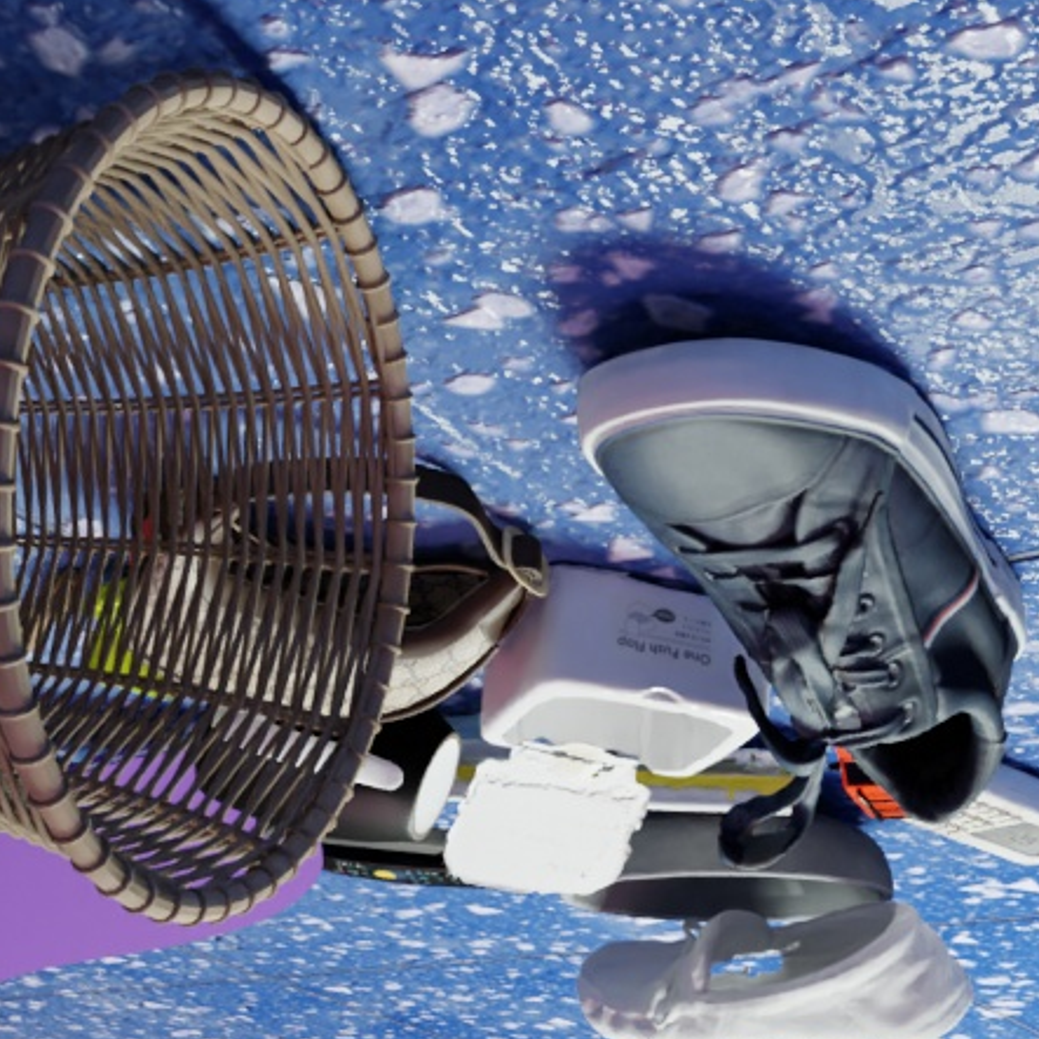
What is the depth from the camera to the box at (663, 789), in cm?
105.6
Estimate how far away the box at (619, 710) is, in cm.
95.0
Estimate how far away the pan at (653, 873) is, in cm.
113.4
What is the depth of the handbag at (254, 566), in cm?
85.0
